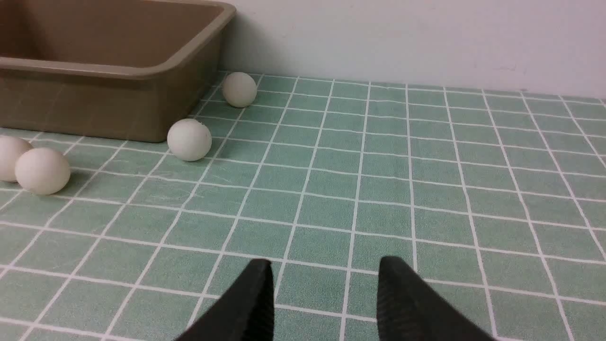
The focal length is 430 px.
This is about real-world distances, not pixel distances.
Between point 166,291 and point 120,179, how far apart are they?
148 mm

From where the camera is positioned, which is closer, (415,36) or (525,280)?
(525,280)

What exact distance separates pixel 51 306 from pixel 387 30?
0.465 meters

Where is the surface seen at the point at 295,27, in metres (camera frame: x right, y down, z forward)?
(-0.022, -0.197, 0.561)

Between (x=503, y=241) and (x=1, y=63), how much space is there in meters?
0.453

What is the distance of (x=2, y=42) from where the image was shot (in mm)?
531

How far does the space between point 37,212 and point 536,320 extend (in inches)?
15.40

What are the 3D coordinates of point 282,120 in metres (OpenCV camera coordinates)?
(-0.035, -0.068, 0.500)

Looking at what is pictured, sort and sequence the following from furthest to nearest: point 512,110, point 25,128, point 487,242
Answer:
1. point 512,110
2. point 25,128
3. point 487,242

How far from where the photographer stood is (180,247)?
1.087 ft

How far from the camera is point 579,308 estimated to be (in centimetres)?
29.7

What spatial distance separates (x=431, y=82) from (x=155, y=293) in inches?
17.56

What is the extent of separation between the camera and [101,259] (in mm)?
320

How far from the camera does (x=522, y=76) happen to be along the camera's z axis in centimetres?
56.4

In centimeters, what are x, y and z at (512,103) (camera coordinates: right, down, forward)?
(25.4, -9.6, 54.9)

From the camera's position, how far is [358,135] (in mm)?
476

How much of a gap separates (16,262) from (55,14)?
392mm

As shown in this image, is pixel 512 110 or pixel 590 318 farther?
pixel 512 110

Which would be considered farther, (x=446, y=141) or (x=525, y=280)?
(x=446, y=141)

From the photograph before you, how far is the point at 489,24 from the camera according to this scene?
52.9 centimetres

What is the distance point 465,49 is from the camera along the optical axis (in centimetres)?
55.1

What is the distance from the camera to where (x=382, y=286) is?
0.112m

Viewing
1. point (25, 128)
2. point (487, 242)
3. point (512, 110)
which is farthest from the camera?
point (512, 110)
